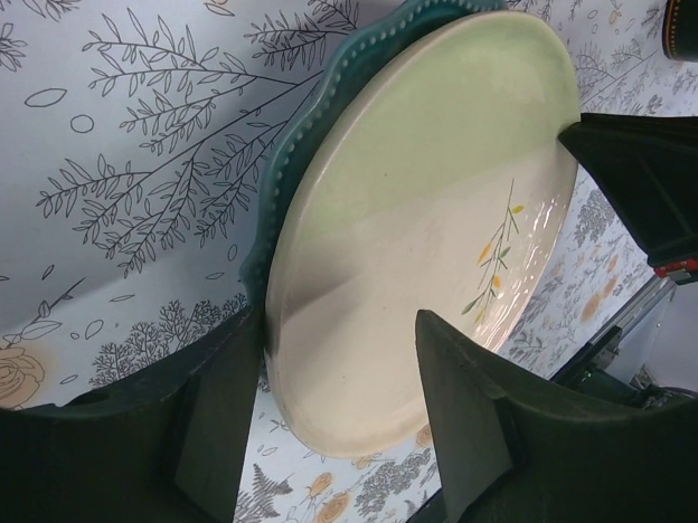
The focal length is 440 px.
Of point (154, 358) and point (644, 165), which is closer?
point (154, 358)

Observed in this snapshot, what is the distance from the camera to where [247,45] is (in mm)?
157

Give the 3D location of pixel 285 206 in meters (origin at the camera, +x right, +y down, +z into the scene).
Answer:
(-0.020, -0.017, 0.135)

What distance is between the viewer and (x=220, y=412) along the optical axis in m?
0.099

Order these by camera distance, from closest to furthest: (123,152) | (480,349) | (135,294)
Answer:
(480,349)
(123,152)
(135,294)

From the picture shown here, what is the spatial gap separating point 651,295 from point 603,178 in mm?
532

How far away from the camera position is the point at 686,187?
0.213 m

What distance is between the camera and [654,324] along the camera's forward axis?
2.407ft

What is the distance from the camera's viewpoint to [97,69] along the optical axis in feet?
0.434

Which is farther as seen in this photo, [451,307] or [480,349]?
[451,307]

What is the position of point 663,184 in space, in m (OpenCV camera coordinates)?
(0.157, -0.038, 0.219)

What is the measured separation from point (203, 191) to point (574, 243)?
354 millimetres

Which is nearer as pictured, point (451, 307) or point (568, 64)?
point (568, 64)

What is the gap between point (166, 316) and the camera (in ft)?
0.584

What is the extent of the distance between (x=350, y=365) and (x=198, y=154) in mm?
111

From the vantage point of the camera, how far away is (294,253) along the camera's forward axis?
0.445 feet

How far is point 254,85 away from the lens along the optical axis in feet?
0.540

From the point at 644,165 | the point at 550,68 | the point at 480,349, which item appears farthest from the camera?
the point at 644,165

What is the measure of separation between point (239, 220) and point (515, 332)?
0.992 ft

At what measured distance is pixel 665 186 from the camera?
0.718 feet

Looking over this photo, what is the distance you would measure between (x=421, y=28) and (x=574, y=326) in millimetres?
444

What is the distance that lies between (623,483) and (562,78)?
0.676 ft

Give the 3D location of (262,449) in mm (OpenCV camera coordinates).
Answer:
(-49, 107, 246)
